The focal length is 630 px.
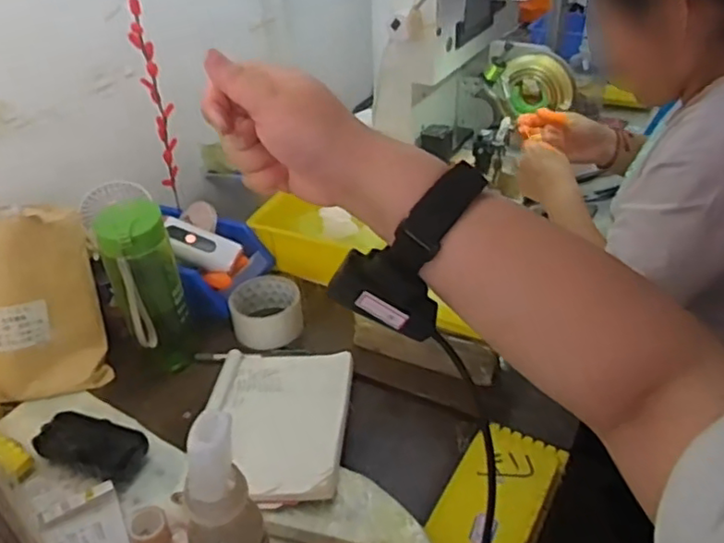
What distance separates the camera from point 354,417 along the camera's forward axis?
2.155 feet

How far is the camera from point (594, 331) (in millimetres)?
345

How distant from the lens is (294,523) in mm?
544

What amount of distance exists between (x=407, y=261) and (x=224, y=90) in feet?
0.483

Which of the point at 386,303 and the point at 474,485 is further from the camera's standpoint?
the point at 474,485

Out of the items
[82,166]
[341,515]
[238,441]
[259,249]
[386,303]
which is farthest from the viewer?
[259,249]

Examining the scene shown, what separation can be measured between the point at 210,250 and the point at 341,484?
34.5 centimetres

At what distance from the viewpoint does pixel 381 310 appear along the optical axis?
15.33 inches

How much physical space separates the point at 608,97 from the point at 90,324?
76.3 centimetres

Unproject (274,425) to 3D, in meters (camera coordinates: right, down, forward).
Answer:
(-0.086, 0.152, 0.624)

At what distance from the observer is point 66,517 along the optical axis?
56.7 cm

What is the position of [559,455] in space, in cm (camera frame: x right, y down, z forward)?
(18.6, 17.4, 59.2)

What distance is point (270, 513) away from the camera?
0.549m

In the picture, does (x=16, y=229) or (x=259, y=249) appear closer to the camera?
(x=16, y=229)

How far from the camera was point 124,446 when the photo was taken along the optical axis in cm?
62.2

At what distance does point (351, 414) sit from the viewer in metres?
0.659

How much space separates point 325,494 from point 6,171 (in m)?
0.479

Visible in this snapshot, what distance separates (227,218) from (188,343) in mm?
176

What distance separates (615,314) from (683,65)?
62.3 centimetres

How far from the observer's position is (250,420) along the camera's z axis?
633mm

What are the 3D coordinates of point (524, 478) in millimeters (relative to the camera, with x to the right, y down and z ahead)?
(145, 186, 564)

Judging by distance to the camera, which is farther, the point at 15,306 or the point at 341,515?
the point at 15,306

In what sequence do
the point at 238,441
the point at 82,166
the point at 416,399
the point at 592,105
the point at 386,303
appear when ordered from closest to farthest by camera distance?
the point at 386,303
the point at 238,441
the point at 416,399
the point at 82,166
the point at 592,105
